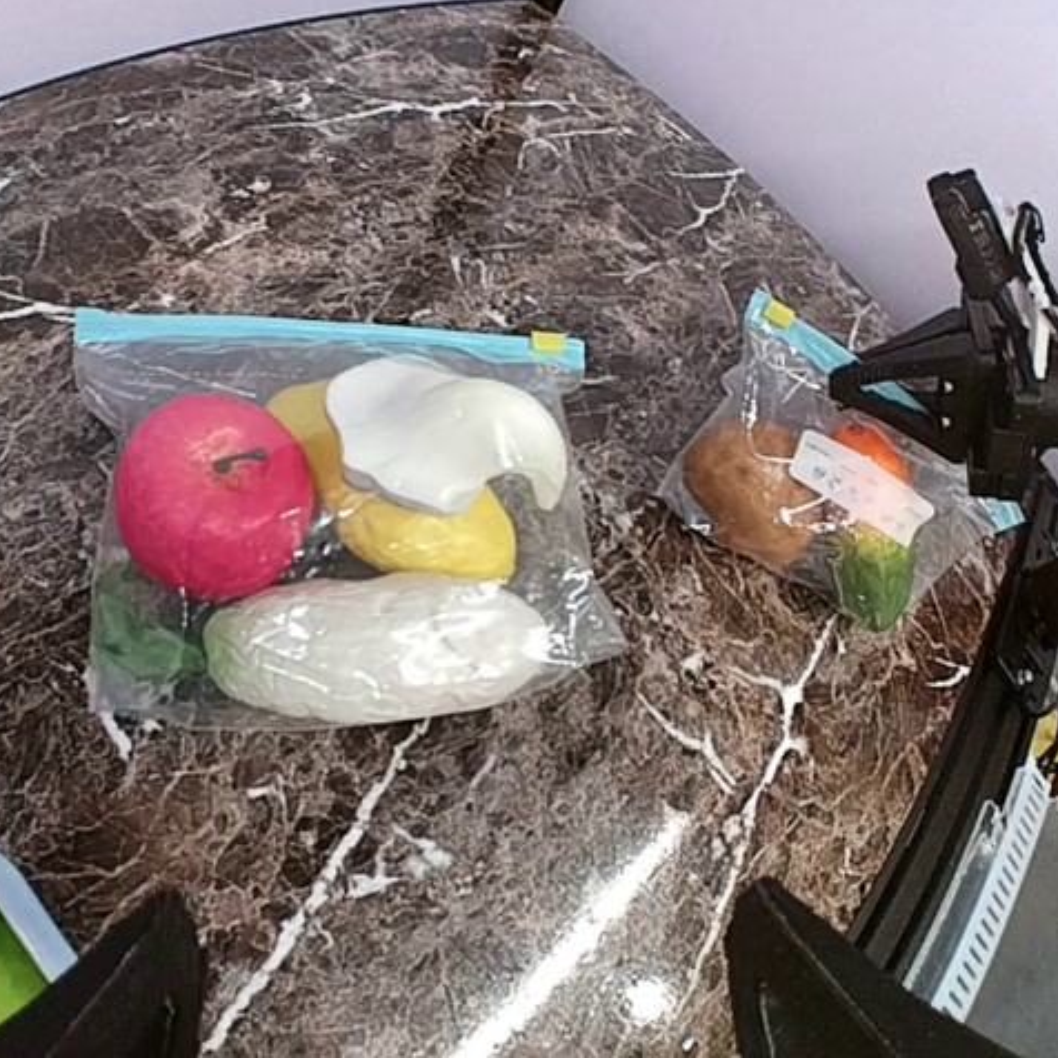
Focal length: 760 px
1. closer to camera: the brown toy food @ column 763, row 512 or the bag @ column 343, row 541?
The bag sits closer.
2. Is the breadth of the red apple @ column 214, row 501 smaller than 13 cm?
Yes
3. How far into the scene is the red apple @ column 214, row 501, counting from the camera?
Roughly 25.1 cm.
